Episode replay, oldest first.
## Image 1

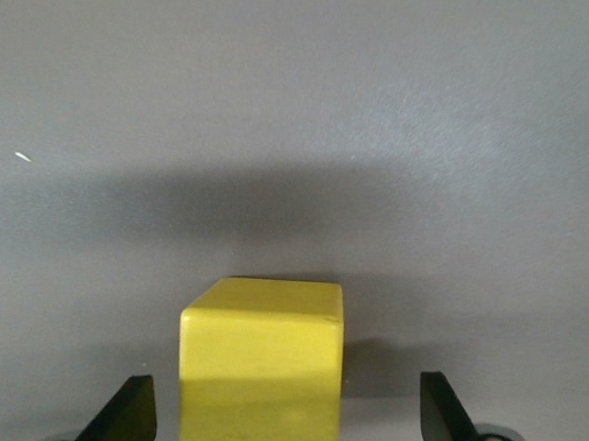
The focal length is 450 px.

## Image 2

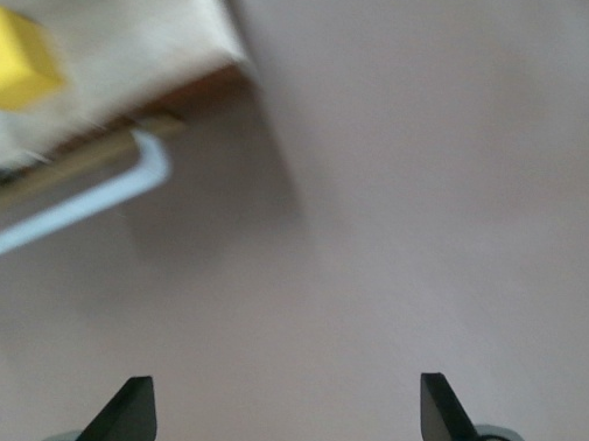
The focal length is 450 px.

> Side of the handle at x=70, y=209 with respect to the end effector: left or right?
Left
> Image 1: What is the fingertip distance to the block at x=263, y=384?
2.7 cm
